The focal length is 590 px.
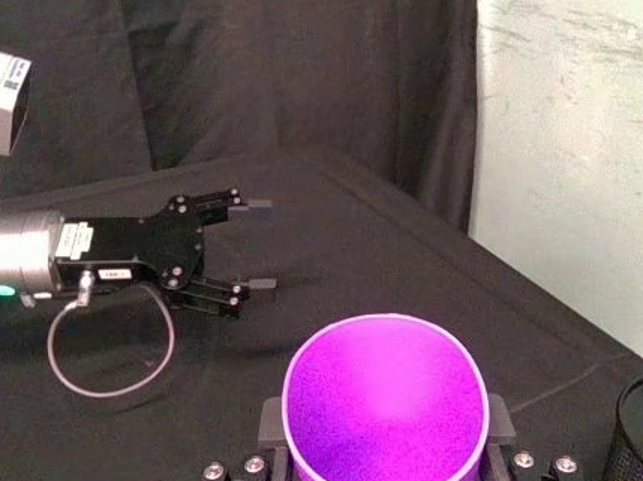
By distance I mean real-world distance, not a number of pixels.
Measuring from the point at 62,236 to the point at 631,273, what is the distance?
27.67 inches

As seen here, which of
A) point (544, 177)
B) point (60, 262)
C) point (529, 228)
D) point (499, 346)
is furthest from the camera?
point (529, 228)

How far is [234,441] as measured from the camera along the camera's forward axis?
409 millimetres

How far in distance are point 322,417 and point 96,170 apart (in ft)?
2.382

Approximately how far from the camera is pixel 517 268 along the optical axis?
100.7 centimetres

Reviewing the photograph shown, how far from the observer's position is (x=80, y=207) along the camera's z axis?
75.1 centimetres

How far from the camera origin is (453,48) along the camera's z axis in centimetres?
93.4

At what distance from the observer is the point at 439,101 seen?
964 mm

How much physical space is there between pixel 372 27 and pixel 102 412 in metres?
0.661

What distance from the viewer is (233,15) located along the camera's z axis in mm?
802

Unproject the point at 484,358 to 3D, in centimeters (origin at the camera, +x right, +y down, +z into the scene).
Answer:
(13.1, 9.5, 47.1)

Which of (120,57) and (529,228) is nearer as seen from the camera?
(120,57)

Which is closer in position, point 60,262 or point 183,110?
point 60,262

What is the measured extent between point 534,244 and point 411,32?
1.291 ft

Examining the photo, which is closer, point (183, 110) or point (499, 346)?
point (499, 346)

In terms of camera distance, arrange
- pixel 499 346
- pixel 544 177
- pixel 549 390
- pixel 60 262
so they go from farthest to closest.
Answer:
pixel 544 177, pixel 499 346, pixel 549 390, pixel 60 262

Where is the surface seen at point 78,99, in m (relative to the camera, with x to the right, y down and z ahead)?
(-0.311, -0.181, 0.761)

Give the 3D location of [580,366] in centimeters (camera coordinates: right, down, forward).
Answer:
(20.3, 9.9, 45.6)

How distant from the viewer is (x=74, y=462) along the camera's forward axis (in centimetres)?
39.9

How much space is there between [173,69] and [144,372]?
47.5 centimetres

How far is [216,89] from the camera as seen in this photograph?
0.840 m

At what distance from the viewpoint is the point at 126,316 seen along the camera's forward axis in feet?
1.764

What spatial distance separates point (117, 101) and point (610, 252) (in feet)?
2.301
